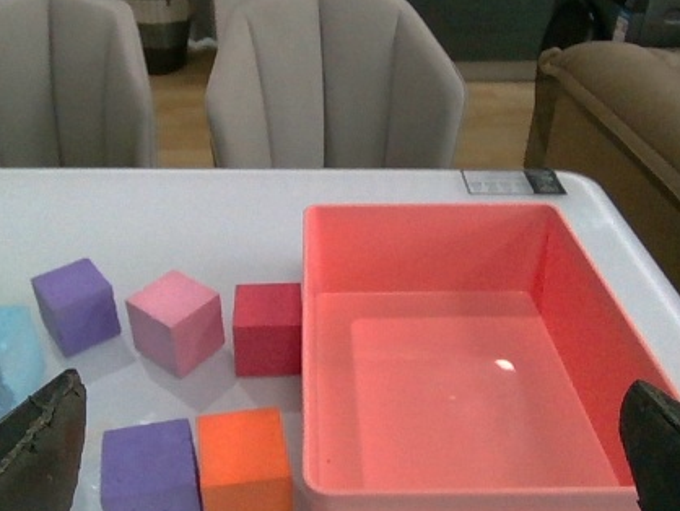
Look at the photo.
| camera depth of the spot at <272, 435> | 44.4 centimeters |
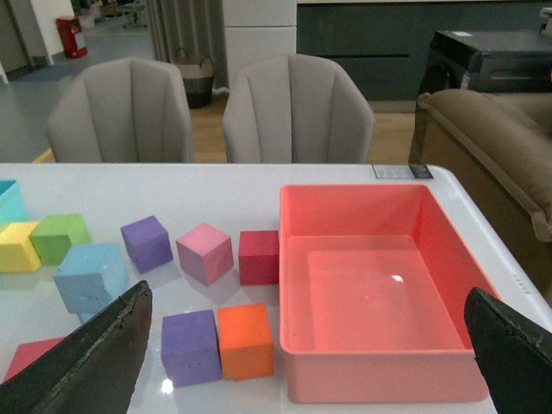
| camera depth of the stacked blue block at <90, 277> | 46.0 centimeters |
